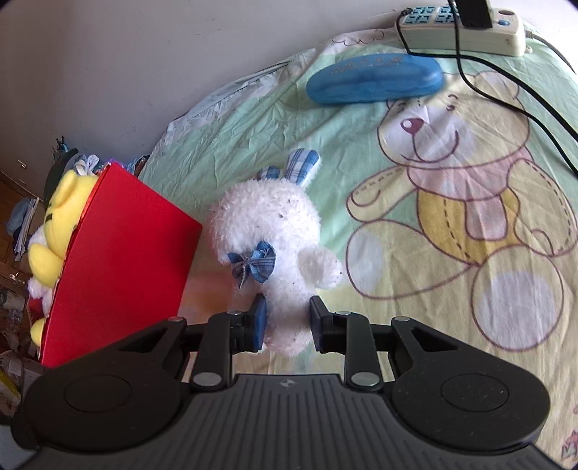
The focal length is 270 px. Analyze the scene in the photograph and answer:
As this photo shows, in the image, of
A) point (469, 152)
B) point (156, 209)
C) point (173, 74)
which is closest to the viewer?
point (469, 152)

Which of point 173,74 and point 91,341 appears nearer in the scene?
point 91,341

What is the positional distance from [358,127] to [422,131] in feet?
0.208

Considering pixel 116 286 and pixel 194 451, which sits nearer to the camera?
pixel 194 451

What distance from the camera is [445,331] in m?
0.129

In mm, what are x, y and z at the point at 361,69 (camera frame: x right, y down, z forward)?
(75, -169, 232)

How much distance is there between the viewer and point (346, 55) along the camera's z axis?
29.9 cm

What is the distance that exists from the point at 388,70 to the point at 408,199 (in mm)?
139

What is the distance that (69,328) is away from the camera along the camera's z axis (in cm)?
15.9

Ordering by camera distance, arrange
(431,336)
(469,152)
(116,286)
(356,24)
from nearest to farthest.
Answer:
(431,336) < (469,152) < (116,286) < (356,24)

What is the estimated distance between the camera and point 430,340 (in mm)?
73

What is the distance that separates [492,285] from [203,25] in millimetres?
540

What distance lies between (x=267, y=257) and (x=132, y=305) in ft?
0.546

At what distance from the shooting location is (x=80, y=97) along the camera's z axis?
1.797 feet

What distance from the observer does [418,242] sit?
163 millimetres

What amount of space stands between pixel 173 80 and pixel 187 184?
1.032 ft

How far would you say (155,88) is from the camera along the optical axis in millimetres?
514

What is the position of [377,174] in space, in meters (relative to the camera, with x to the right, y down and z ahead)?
(0.072, -0.048, 0.204)

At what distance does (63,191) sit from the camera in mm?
160

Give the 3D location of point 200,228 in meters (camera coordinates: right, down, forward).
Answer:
(-0.100, -0.007, 0.296)

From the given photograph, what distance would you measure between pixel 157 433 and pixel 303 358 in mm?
143

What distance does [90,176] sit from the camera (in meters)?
0.205

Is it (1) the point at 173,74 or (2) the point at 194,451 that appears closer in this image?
(2) the point at 194,451
